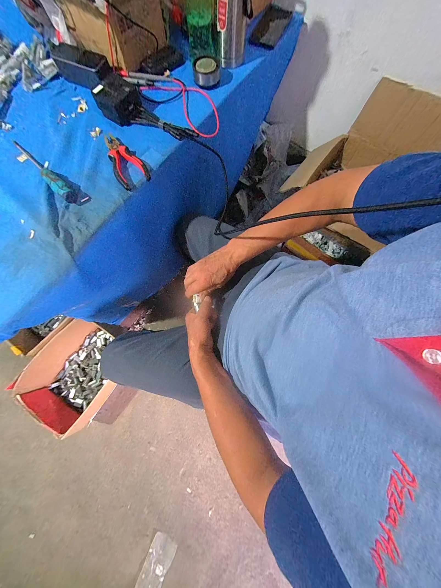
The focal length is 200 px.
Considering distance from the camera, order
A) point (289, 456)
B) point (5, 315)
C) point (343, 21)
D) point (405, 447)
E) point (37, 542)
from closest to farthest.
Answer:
point (405, 447) < point (289, 456) < point (5, 315) < point (343, 21) < point (37, 542)

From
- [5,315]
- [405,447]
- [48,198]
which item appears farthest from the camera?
[48,198]

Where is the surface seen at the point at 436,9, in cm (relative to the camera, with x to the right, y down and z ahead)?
(51.0, -67.3, 46.1)

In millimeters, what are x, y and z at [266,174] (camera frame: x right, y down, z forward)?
(218, -561, 917)

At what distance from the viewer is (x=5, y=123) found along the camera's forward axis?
0.466 m

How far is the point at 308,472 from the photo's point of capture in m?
0.189

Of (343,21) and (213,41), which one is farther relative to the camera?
(343,21)

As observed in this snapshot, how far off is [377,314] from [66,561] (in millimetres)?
1375

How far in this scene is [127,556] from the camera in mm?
752

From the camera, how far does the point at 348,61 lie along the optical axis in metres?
0.592

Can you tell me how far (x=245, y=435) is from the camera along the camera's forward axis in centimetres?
29.8

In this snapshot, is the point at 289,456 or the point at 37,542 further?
the point at 37,542

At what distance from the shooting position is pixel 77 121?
1.549 feet

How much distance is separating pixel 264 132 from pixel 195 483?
1.452 meters

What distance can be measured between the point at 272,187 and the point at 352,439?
3.359 feet

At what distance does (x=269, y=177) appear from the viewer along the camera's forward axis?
92.5 centimetres

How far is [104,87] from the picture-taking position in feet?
1.427

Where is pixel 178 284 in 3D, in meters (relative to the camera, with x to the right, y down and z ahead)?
(-0.211, -0.047, 0.969)

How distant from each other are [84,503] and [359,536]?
113.5 centimetres

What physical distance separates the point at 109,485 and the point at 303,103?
167.1 centimetres

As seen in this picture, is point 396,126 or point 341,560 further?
point 396,126

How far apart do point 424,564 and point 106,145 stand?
70.8 cm

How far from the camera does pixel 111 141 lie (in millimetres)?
440
